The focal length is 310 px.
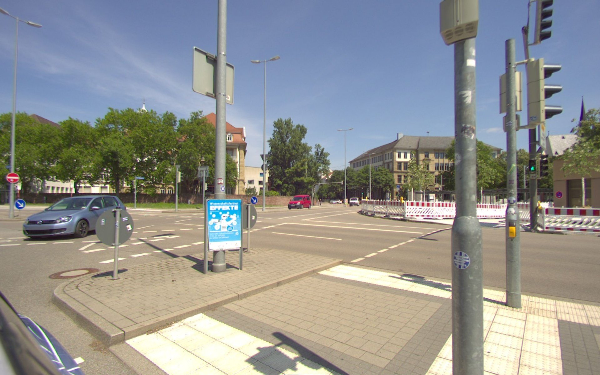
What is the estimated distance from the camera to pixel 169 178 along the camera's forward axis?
5924cm

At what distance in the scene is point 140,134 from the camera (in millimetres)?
59636

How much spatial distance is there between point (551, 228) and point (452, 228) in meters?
3.75

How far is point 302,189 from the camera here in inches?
3034

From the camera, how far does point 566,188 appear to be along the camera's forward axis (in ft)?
82.2

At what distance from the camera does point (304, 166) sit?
7708cm

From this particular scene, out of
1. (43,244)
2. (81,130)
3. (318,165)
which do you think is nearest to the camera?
(43,244)

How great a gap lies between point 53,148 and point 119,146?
68.2 feet

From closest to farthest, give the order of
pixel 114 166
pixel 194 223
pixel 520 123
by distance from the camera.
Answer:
1. pixel 520 123
2. pixel 194 223
3. pixel 114 166

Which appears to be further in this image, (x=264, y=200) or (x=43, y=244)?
(x=264, y=200)

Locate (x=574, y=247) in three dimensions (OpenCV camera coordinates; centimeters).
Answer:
(766, 163, 854)

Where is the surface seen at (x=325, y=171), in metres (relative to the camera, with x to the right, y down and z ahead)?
(7.38, -3.65, 76.23)

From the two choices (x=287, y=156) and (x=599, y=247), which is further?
(x=287, y=156)

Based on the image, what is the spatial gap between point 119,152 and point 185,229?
36906 millimetres

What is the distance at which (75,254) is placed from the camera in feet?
26.0

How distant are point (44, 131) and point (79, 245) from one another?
63499 millimetres

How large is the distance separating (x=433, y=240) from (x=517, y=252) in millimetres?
2291

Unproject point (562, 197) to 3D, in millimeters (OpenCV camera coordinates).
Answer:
(21765, 867, 25391)

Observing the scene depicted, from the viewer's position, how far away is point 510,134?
4143 mm

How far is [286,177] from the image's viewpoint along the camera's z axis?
79.6 m

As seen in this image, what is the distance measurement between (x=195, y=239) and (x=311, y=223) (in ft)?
21.3

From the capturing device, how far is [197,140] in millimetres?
62374

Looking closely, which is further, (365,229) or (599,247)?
(365,229)
